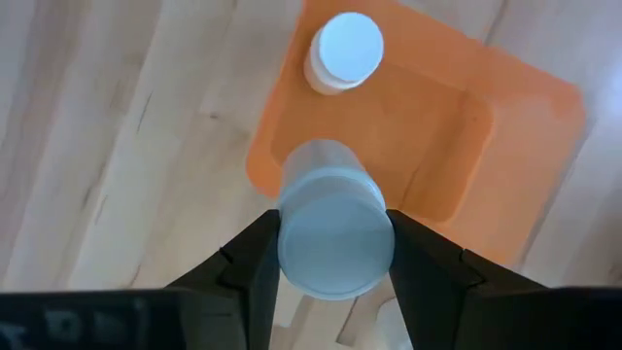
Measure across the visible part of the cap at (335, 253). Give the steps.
Actual size ≈ 3.8 cm
Edges: (332, 300), (341, 177)
Size in the image = √((341 - 332)² + (300 - 177)²) = 123 px
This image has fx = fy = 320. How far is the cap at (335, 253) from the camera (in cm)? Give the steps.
Distance = focal length · actual size / size in the image = 320 · 3.8 / 123 = 9.9 cm
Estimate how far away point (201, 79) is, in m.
0.23
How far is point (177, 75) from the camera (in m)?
0.23
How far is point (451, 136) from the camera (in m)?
0.26
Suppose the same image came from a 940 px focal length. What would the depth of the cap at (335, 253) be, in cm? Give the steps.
Distance = focal length · actual size / size in the image = 940 · 3.8 / 123 = 29.0 cm
